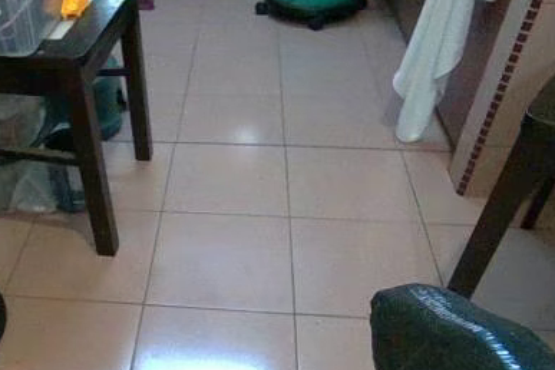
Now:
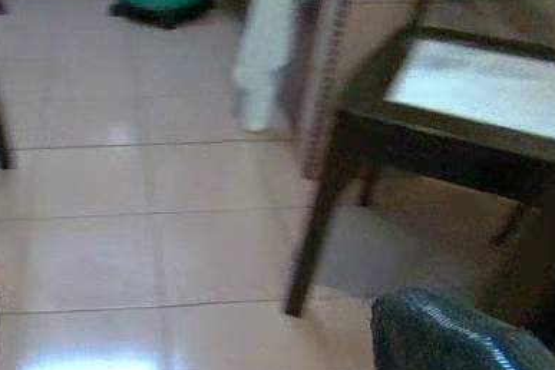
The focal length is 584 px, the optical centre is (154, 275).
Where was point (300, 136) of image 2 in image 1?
[459, 149]
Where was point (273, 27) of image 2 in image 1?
[441, 30]
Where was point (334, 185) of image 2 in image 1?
[510, 204]
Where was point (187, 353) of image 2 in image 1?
[316, 365]
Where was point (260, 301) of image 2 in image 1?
hidden
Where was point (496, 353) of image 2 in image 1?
on the gripper
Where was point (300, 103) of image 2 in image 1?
[462, 113]
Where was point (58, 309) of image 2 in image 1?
[186, 304]
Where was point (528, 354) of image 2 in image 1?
on the gripper
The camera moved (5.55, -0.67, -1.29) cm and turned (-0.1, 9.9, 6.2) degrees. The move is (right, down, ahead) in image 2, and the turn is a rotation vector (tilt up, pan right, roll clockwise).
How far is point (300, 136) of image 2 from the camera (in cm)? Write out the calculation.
Same point in image 1: (459, 149)
Lens distortion: small
With the camera's turn undone = (459, 149) rotated by (0.1, -9.9, -6.2) degrees = (326, 132)
Disparity in x = 326 - 300 = 26 px
Pixels from centre = 326 - 154 = 172 px
Depth = (focal length * move right - pixels from centre * move ahead) / disparity = (584 * 5.55 - 172 * (-1.29)) / 26 = (3241.2 - (-221.88)) / 26 = 3463.08 / 26 = 133.2 cm
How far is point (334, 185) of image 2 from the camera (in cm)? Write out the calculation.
Same point in image 1: (510, 204)
Lens distortion: small
With the camera's turn undone = (510, 204) rotated by (0.1, -9.9, -6.2) degrees = (375, 179)
Disparity in x = 375 - 334 = 41 px
Pixels from centre = 375 - 154 = 221 px
Depth = (focal length * move right - pixels from centre * move ahead) / disparity = (584 * 5.55 - 221 * (-1.29)) / 41 = (3241.2 - (-285.09)) / 41 = 3526.29 / 41 = 86.0 cm
